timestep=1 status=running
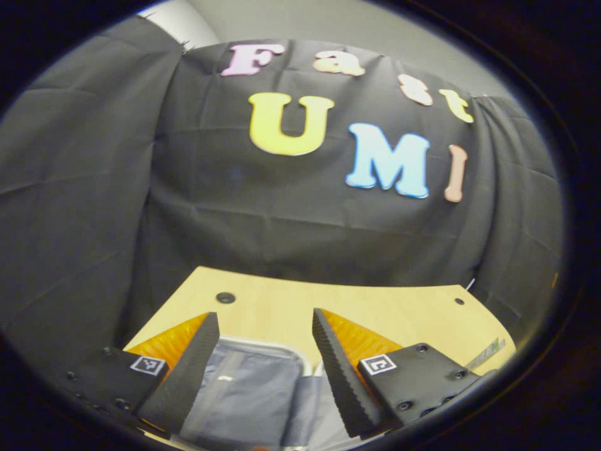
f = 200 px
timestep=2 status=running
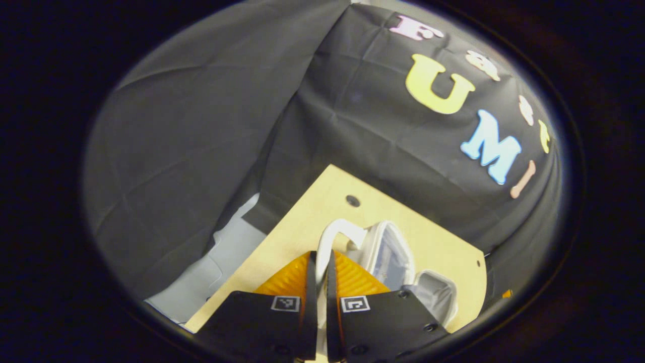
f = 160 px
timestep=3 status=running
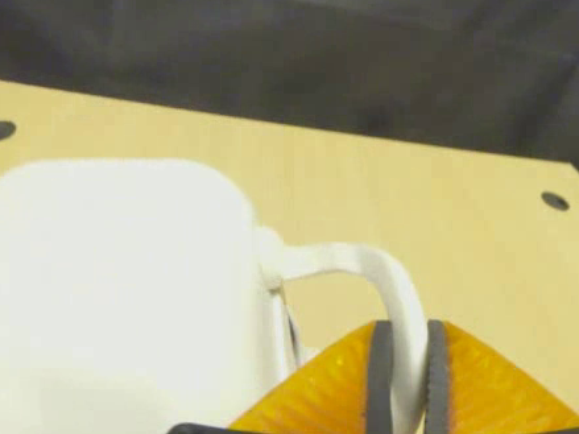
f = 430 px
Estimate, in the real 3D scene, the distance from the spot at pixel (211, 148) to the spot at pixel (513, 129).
approx. 28 inches

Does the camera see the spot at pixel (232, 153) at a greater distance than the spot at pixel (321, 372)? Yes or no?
yes

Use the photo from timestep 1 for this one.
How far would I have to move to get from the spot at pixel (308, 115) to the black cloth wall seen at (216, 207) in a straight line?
approx. 25 inches

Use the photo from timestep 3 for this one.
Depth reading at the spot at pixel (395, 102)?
approx. 34 inches

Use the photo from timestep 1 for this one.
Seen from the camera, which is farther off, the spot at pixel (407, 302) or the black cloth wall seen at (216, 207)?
the black cloth wall seen at (216, 207)

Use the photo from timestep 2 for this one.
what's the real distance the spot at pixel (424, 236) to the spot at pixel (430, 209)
approx. 12 inches

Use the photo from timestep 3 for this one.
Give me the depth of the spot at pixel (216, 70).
approx. 33 inches

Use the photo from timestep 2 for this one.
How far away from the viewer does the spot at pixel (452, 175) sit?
approx. 27 inches

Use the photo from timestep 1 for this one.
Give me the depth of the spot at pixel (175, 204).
approx. 32 inches

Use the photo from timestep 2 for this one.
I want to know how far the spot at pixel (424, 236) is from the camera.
approx. 23 inches

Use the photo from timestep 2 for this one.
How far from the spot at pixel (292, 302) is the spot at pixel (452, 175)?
approx. 38 inches

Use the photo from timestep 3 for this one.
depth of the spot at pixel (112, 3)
approx. 29 inches

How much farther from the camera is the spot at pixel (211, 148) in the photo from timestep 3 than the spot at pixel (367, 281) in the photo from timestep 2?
21 inches

